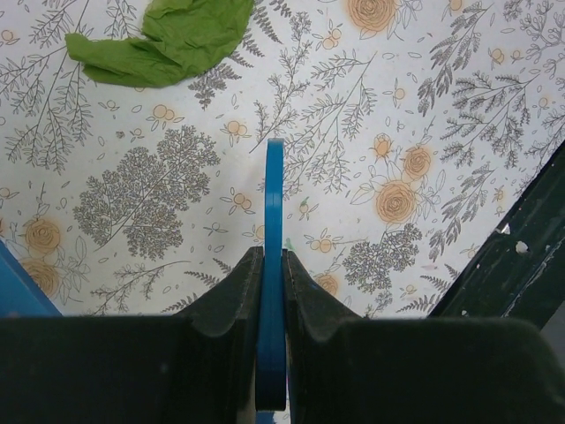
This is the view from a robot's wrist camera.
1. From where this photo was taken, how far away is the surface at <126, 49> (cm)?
About 25.7 centimeters.
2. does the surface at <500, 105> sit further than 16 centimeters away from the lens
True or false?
True
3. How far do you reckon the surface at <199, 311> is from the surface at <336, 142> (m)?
About 0.251 meters.
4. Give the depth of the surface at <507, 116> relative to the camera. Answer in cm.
It's 32.6 centimeters away.
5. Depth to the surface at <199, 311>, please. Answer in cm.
Somewhere near 8.2 centimeters.
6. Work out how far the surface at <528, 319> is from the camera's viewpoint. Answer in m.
Roughly 0.379 meters.
